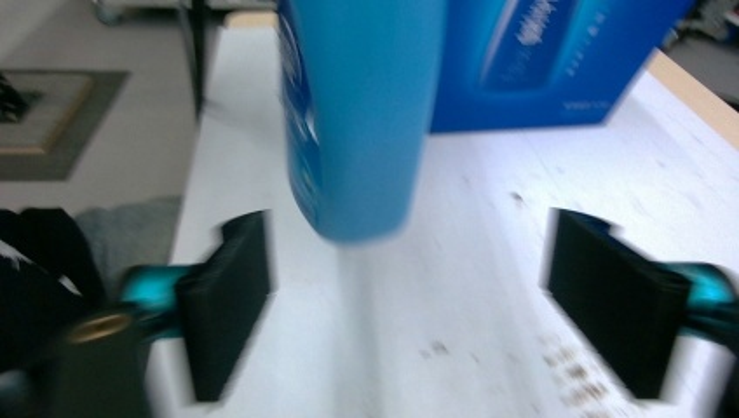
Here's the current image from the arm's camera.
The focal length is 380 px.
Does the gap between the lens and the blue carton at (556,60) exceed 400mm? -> No.
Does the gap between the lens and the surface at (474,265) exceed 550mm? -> No.
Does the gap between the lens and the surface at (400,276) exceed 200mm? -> Yes.
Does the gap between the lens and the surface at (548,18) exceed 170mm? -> Yes.
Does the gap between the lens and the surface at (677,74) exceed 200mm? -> Yes.
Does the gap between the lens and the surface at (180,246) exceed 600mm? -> No.
